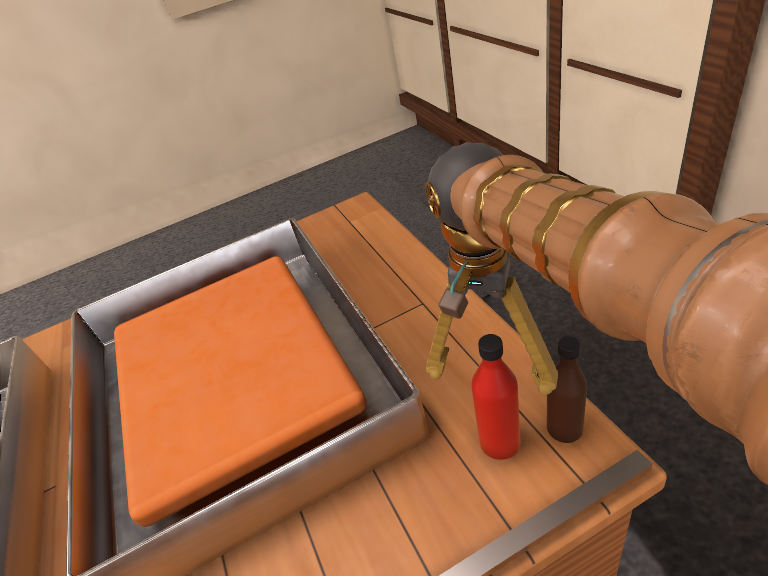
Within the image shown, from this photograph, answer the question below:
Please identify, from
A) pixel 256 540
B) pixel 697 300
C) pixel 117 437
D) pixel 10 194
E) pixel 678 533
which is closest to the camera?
pixel 697 300

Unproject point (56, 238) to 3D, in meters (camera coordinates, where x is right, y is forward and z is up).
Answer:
(-2.141, 3.373, 0.324)

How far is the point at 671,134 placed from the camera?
190.7cm

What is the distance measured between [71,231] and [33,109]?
2.574 ft

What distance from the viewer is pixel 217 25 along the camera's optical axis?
3.136 meters

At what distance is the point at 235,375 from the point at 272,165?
9.808ft

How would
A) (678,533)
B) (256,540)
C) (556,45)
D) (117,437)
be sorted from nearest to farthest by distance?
(256,540) < (117,437) < (678,533) < (556,45)

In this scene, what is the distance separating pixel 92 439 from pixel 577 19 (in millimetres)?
2198

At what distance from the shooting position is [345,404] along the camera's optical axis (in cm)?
91.1

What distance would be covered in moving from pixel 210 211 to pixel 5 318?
140.9cm

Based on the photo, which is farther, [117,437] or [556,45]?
[556,45]

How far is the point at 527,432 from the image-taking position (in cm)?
90.4

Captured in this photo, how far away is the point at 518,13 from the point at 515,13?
0.022 m

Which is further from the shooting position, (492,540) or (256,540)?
(256,540)

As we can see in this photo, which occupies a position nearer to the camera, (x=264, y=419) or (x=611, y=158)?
(x=264, y=419)

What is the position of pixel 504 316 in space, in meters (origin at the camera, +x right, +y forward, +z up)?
(0.551, 2.357, -0.130)

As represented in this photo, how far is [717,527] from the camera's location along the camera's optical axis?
1543mm

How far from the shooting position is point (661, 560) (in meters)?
1.507

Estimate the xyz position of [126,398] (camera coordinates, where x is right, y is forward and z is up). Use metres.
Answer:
(-0.509, 1.020, -0.219)

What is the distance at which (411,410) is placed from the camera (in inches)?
33.84

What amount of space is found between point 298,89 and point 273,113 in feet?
0.780

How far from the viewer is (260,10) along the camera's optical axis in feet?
10.480

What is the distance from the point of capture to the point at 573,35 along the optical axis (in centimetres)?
212.7
